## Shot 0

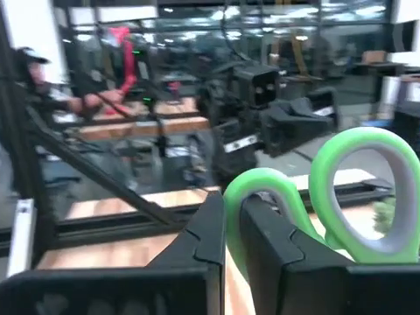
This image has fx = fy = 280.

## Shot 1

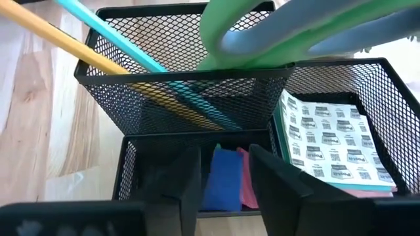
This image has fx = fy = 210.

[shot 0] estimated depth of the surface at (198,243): 2.6 in
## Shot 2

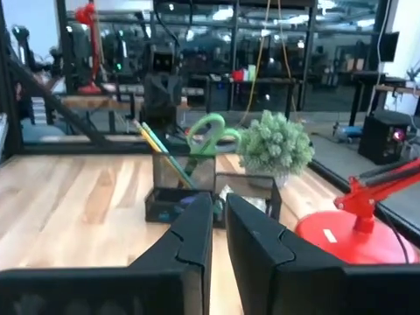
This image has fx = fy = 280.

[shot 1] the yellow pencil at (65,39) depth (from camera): 3.7 in
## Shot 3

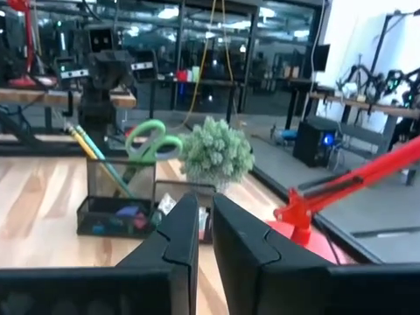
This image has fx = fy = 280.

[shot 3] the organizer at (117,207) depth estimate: 16.6 in
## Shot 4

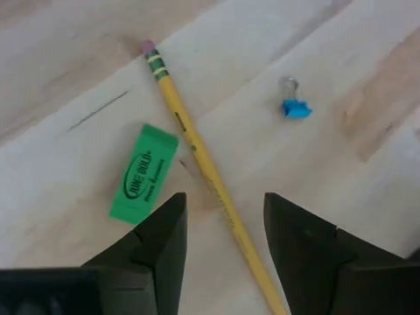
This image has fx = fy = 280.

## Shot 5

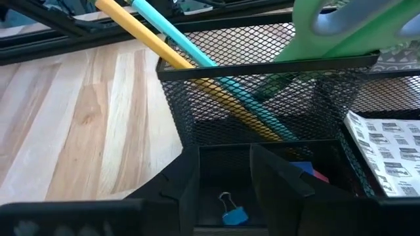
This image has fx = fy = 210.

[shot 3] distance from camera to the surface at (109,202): 16.5 in
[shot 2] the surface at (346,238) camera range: 14.8 in
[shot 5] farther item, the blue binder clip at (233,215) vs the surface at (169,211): The blue binder clip at (233,215)
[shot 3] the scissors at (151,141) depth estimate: 15.9 in
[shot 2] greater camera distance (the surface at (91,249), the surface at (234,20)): The surface at (234,20)
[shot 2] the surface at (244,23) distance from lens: 173.8 in
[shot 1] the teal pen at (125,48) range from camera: 4.5 in
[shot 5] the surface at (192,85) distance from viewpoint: 4.1 in
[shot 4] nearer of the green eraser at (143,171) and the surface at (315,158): The green eraser at (143,171)
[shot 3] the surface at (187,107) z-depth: 178.5 in
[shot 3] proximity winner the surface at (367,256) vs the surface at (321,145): The surface at (367,256)
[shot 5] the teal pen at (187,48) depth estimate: 4.5 in
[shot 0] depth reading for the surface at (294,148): 13.3 in
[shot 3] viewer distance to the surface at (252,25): 185.7 in
